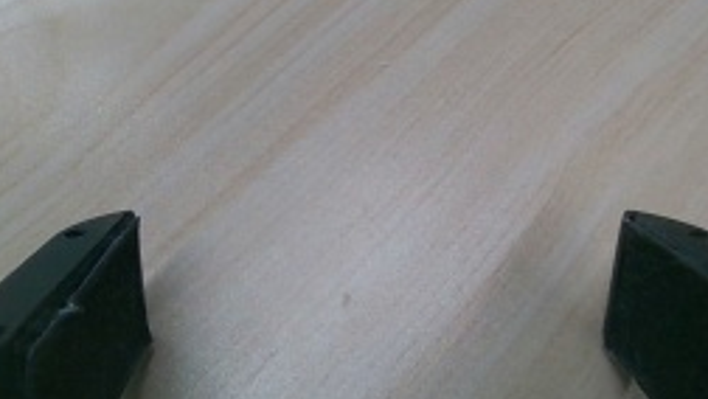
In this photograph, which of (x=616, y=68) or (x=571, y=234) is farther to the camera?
(x=616, y=68)

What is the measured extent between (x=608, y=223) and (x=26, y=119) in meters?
0.118

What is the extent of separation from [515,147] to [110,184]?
81mm

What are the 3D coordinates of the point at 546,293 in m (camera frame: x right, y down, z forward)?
(0.034, 0.017, 0.110)

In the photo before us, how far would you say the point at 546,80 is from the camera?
13.5 centimetres

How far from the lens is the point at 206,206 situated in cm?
11.5

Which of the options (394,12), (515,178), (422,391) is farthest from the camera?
(394,12)

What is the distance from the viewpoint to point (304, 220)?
11.4 cm

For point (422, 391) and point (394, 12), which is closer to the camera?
point (422, 391)

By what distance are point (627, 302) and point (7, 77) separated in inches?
5.01

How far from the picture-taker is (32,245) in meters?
0.109

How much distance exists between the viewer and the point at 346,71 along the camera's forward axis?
13.3 cm

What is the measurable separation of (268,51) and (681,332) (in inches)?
3.78

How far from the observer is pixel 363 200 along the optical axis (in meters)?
0.117

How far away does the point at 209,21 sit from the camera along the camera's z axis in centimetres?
13.8

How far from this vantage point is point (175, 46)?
0.134 metres

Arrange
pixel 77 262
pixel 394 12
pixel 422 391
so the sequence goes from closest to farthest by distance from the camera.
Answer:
pixel 77 262, pixel 422 391, pixel 394 12

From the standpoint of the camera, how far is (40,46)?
13.2cm

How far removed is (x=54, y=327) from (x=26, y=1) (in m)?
0.107

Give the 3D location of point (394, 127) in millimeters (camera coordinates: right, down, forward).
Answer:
(8, -15, 126)

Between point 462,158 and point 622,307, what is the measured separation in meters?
0.043

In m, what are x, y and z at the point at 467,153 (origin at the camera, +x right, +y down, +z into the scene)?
(0.022, -0.009, 0.124)

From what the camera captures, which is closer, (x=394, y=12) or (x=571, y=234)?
(x=571, y=234)
